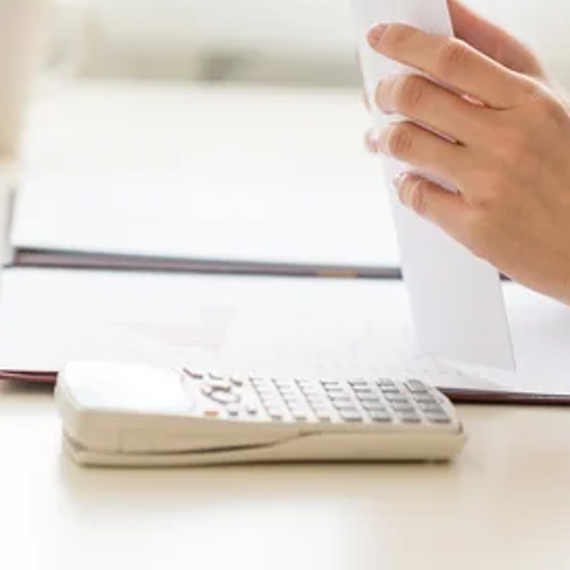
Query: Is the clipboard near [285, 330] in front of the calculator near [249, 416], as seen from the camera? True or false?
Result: False.
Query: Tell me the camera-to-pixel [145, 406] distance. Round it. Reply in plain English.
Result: In camera coordinates, pixel [145, 406] has a depth of 102 centimeters.
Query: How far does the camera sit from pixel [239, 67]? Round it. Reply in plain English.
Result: Relative to the camera, pixel [239, 67] sits at a depth of 192 centimeters.
